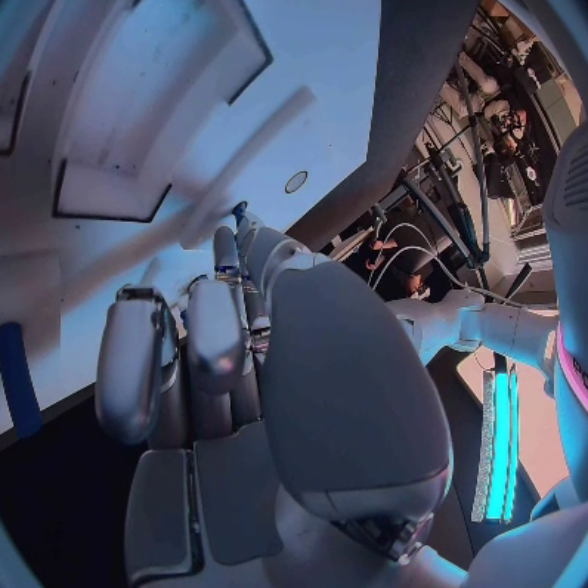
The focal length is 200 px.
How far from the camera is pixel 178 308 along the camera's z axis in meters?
0.21

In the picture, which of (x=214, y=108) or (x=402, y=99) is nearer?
(x=214, y=108)

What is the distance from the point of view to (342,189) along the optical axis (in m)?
0.27

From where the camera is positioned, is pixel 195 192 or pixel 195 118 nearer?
pixel 195 118

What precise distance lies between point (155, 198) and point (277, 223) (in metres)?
0.15

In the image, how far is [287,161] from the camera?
0.12 metres

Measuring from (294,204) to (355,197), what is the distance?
212mm

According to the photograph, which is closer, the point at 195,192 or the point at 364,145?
the point at 195,192

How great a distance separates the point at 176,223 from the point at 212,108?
69 mm

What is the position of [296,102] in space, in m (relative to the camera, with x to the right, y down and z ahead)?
(0.001, -0.080, 0.086)

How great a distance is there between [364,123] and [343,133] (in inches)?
1.04

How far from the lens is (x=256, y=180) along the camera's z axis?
118 mm

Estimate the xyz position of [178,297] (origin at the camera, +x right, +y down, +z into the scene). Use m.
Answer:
(-0.113, 0.002, 0.176)

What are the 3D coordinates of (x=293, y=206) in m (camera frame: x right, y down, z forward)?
(-0.001, -0.070, 0.192)

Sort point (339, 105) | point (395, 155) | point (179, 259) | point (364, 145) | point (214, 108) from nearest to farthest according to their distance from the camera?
1. point (214, 108)
2. point (339, 105)
3. point (179, 259)
4. point (364, 145)
5. point (395, 155)

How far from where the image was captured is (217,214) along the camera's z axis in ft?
0.40

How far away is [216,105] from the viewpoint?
5.4cm

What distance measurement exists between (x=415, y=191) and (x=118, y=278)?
2.258 feet

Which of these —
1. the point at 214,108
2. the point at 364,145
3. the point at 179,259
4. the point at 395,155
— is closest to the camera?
the point at 214,108

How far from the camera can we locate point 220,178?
10.0 centimetres

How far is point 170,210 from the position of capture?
0.308 feet

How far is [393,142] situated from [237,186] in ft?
0.78

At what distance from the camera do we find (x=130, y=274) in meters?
0.11
